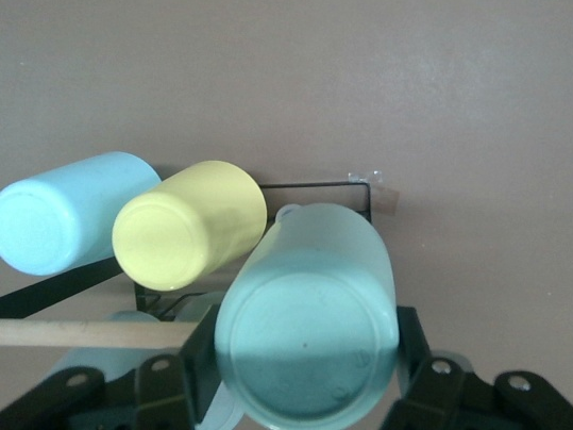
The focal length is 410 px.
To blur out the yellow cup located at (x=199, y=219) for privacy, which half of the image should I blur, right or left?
left
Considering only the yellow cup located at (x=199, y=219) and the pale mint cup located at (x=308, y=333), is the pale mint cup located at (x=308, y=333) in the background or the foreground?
the foreground
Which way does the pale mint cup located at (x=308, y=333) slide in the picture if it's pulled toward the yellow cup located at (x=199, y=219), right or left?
left
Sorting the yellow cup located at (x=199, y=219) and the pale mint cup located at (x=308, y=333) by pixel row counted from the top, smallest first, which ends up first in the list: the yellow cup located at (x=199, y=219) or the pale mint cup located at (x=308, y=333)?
the yellow cup
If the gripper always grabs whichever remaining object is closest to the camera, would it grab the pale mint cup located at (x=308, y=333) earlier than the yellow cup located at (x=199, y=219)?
yes
